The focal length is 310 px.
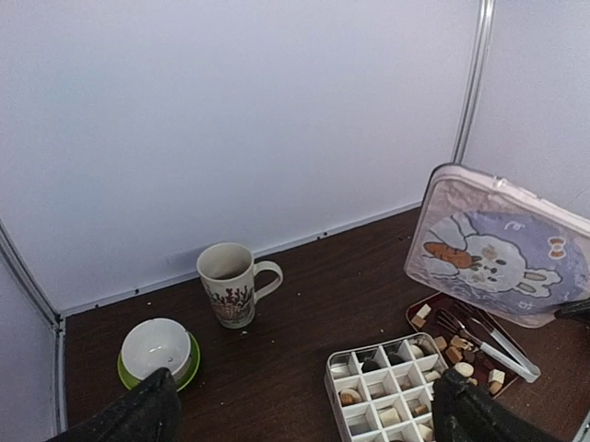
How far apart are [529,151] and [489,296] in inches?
25.76

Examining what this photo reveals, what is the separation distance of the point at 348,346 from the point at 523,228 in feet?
1.286

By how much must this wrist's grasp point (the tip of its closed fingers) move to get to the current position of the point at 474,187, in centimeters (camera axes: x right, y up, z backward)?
(12.0, 8.3, -10.2)

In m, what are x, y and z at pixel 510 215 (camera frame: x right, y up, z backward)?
(0.151, 0.010, -0.191)

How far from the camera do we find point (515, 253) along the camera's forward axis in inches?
8.36

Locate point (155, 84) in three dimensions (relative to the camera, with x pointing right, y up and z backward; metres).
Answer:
(-0.240, 0.238, -0.429)

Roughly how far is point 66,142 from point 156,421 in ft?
1.685

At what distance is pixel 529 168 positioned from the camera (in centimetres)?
69.2

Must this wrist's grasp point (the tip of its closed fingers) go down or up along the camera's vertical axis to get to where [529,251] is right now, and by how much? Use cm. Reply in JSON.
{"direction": "up", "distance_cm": 3.6}

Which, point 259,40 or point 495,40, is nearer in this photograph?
point 259,40

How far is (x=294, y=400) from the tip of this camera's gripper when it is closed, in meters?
0.399

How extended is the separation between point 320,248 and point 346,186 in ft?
0.540

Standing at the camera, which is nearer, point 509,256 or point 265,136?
point 509,256

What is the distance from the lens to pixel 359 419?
400 millimetres

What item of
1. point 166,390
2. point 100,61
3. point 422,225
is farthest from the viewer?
point 100,61

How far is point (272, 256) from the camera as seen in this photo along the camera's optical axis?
2.300 feet

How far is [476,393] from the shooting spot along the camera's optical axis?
0.070 m

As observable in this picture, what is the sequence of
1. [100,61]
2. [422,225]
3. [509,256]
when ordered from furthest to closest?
1. [100,61]
2. [422,225]
3. [509,256]

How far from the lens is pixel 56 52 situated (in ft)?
1.035

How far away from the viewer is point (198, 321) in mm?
546

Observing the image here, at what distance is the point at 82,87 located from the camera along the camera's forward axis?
36.8cm

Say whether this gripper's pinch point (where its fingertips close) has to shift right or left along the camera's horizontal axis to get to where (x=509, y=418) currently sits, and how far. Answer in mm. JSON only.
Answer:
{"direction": "right", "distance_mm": 51}

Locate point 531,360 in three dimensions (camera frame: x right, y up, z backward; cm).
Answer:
(45.0, -25.7, -45.9)

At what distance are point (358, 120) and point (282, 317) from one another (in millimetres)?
453

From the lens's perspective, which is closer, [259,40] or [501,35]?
[259,40]

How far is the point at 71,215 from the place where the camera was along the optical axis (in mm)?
460

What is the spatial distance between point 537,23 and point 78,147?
105.7cm
